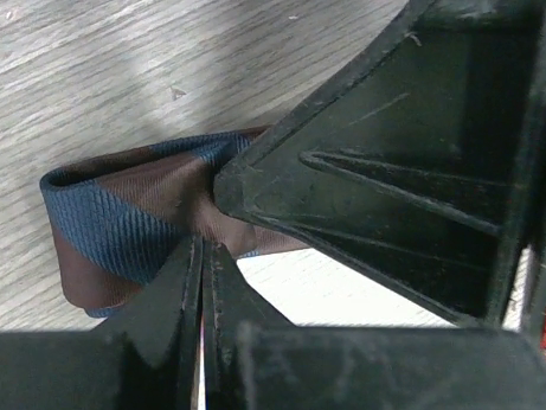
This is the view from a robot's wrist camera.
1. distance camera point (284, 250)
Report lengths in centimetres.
It's roughly 18.1 centimetres from the lens.
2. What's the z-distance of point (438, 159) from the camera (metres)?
Around 0.112 metres.
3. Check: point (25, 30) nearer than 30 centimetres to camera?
yes
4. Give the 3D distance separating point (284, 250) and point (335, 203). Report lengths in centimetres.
Looks like 5.5 centimetres.
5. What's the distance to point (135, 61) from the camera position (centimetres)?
Close to 15.3 centimetres.
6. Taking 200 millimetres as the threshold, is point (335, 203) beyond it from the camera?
no
